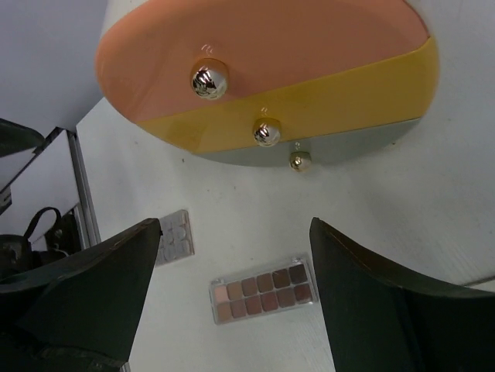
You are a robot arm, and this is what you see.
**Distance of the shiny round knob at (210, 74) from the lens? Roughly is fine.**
16 cm

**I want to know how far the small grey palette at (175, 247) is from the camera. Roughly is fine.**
42 cm

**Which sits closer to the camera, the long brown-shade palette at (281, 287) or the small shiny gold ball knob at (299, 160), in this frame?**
The small shiny gold ball knob

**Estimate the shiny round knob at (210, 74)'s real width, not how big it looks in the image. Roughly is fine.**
2 cm

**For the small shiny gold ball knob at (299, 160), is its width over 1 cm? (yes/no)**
Yes

